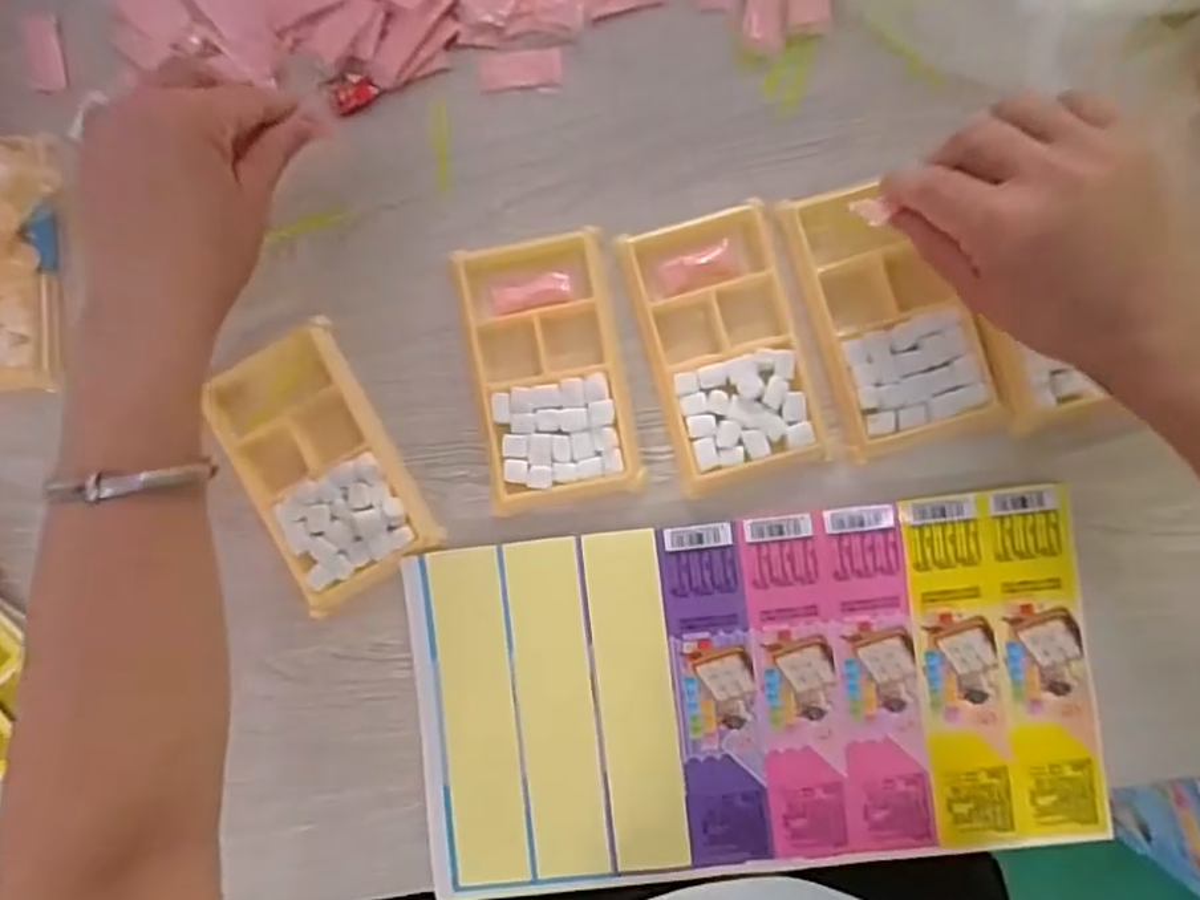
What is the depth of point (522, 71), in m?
0.391
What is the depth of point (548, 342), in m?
0.379
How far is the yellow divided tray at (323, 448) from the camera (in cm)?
38.7
